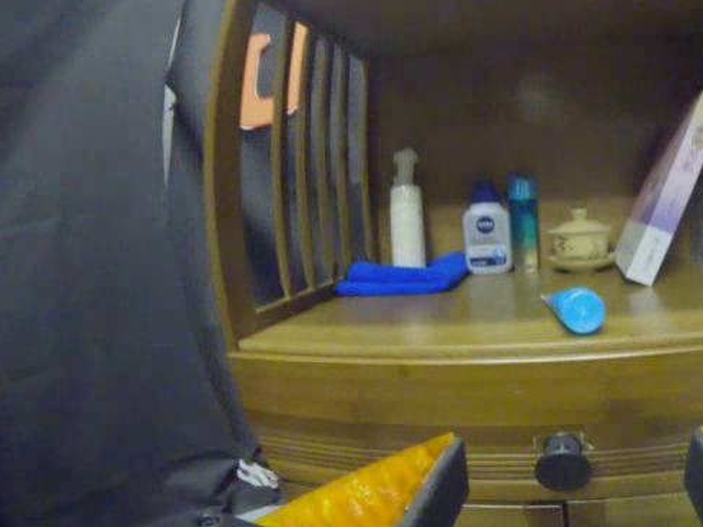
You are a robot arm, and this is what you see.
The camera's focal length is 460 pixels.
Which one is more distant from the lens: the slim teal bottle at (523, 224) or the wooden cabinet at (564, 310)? slim teal bottle
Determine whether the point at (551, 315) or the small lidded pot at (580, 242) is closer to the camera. point at (551, 315)
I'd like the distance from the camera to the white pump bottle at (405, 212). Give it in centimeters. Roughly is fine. 62
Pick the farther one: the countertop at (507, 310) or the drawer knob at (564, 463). countertop
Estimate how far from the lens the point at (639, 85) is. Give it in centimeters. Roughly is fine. 50
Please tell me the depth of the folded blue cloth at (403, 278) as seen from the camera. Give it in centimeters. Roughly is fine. 53
